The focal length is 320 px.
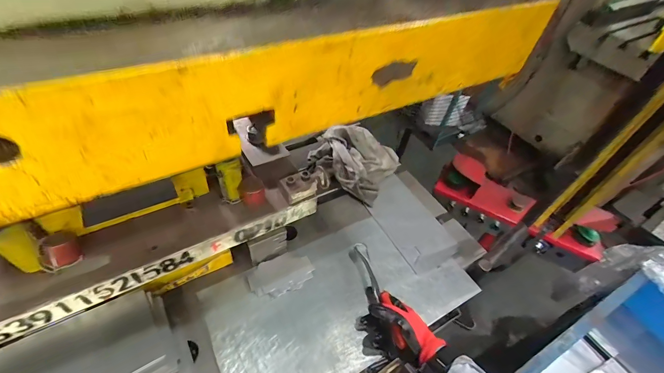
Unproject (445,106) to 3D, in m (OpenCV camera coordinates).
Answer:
(0.796, -0.562, 2.259)

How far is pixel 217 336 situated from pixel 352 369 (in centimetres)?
23.7

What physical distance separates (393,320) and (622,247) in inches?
57.37

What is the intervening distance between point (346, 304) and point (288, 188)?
0.255m

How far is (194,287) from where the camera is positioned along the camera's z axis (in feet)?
1.969

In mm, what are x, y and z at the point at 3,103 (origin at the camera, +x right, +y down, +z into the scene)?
(-172, -44, 169)

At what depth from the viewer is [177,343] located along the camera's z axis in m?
0.537

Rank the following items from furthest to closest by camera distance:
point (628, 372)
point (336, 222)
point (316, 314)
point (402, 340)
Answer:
point (628, 372) > point (336, 222) > point (316, 314) > point (402, 340)

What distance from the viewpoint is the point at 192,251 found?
0.531m

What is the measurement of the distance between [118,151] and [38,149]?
4.0 centimetres

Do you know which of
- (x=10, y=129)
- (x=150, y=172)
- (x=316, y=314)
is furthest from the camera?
(x=316, y=314)

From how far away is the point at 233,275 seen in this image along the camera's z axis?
2.057 feet

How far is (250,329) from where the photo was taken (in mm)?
569

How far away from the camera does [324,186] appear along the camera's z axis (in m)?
0.630

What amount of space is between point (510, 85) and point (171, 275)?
230.1 cm

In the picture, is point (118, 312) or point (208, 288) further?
point (208, 288)

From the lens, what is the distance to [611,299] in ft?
4.002

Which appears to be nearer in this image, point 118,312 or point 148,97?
point 148,97

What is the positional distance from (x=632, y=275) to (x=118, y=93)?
1.589m

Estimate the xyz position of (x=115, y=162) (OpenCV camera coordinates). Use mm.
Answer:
(-150, -17, 224)

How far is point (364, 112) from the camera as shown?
0.328 m

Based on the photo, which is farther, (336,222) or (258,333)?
(336,222)

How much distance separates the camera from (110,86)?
0.621ft
